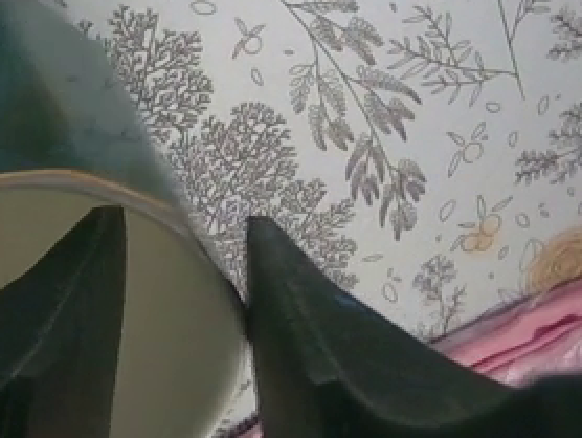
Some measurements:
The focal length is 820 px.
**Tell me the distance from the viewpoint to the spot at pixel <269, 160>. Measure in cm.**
26.3 centimeters

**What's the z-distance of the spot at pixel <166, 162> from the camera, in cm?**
24.9 centimeters

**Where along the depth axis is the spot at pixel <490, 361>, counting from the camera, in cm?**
35.1 centimeters

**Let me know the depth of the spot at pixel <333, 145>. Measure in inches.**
10.6 inches

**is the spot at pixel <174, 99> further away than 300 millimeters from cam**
no

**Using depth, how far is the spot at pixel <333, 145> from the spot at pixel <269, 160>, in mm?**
22 millimeters

